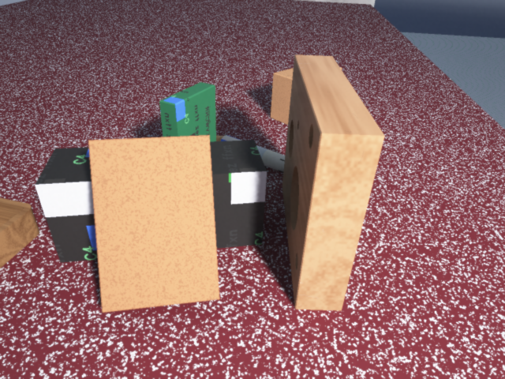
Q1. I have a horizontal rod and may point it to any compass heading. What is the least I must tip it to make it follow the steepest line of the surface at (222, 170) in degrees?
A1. Approx. 2 deg

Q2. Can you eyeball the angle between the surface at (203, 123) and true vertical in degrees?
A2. Approx. 0 deg

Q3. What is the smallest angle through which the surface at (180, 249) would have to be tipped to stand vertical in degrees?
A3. Approx. 30 deg

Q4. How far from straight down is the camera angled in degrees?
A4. Approx. 57 deg

